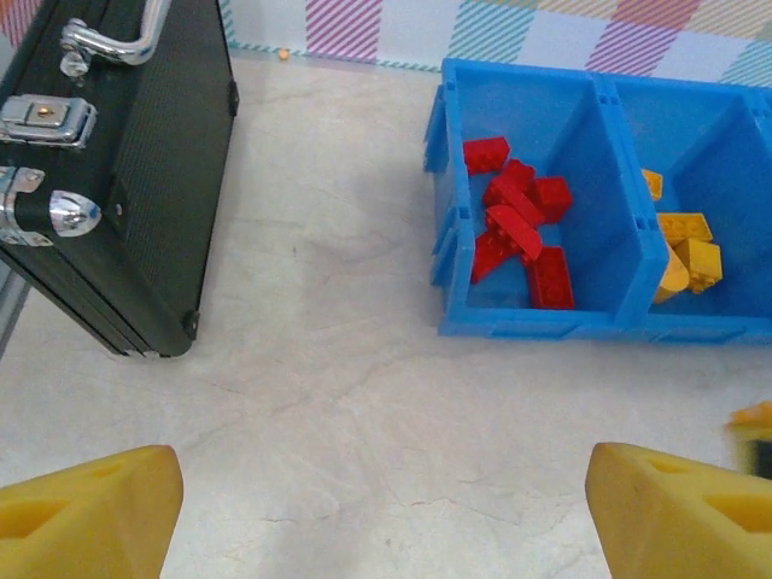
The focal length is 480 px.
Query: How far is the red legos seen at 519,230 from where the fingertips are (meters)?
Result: 0.361 m, roughly.
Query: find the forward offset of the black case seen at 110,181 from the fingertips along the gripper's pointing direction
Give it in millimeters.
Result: About 160 mm, forward only.
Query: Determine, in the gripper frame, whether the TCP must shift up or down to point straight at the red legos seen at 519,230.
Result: Shift down.
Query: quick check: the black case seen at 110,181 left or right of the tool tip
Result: The answer is left.
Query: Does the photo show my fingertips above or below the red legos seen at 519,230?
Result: In the photo, the fingertips are below the red legos seen at 519,230.
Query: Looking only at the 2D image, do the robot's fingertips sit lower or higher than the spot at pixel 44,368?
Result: In the 2D image, the robot's fingertips appear lower than the spot at pixel 44,368.
